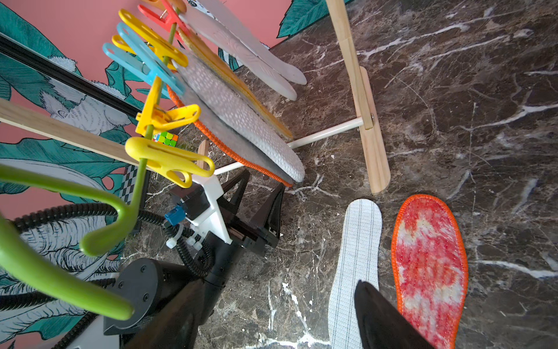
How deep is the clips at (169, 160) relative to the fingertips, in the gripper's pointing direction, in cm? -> 7.8 cm
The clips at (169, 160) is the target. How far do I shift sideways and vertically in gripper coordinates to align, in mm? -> Left: 84 mm, then up: 33 mm
